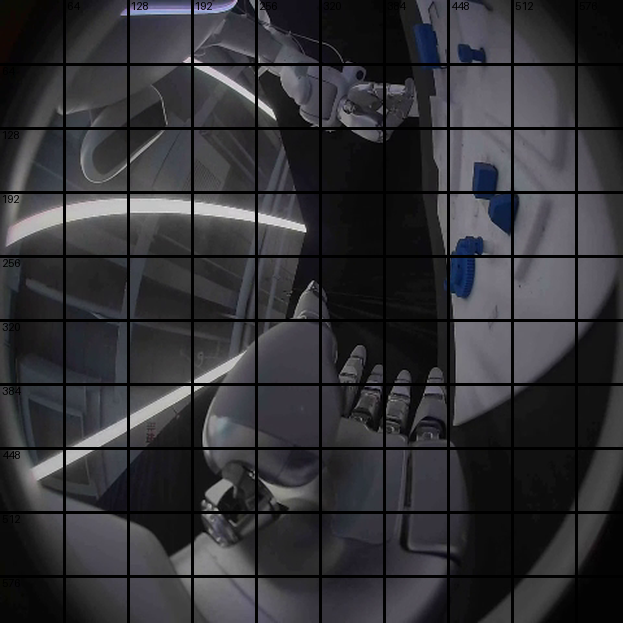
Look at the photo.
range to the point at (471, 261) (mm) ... 138
